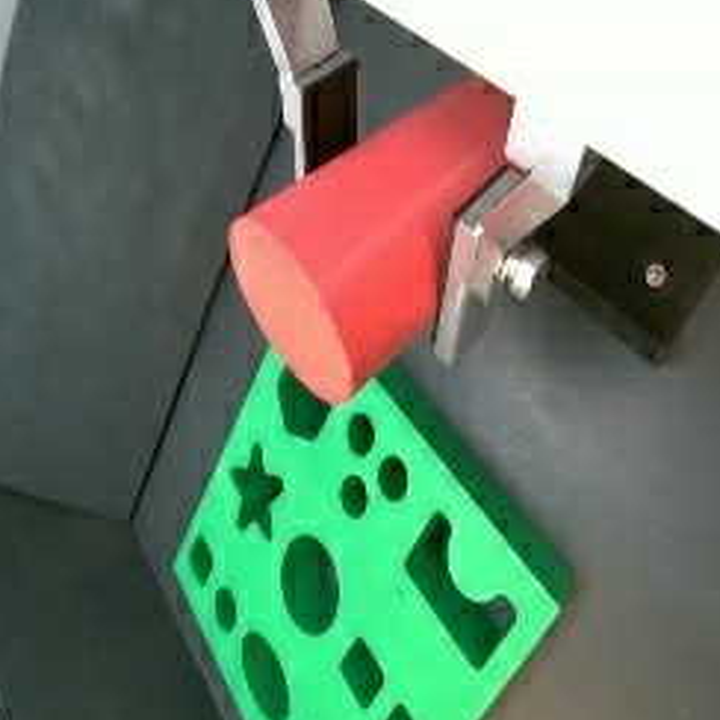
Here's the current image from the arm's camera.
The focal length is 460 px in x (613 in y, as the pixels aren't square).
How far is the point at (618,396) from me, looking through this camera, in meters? About 0.270 m.
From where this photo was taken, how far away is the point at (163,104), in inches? That's 15.4 in.
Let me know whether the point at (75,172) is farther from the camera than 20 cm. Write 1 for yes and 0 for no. 1
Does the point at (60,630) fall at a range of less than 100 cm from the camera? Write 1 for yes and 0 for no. 1
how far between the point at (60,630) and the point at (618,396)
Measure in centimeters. It's about 49.5 cm.
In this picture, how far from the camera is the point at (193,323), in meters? Maybe 0.460 m.
